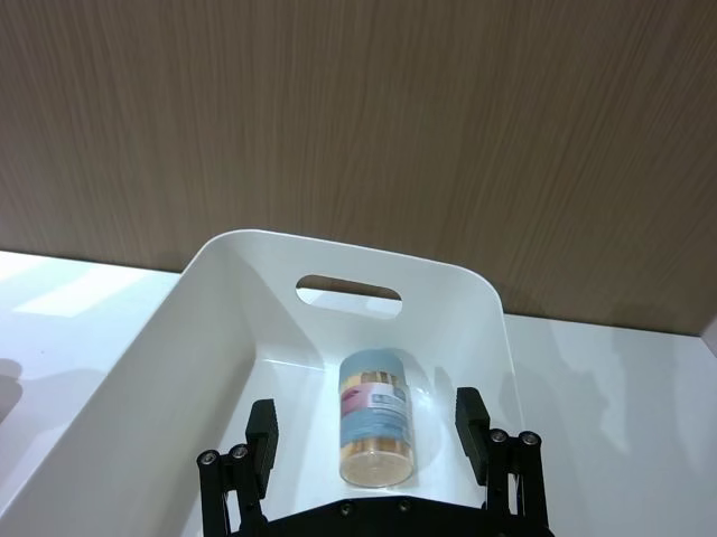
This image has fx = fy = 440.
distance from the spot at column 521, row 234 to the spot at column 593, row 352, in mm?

Roughly 138 millimetres.

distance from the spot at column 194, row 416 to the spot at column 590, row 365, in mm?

Roughly 340 millimetres.

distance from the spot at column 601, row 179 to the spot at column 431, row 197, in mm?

Roughly 132 millimetres.

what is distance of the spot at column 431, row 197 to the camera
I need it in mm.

367 millimetres.

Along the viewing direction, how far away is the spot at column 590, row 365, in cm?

Maybe 40 centimetres.

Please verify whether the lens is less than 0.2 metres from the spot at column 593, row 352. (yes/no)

no

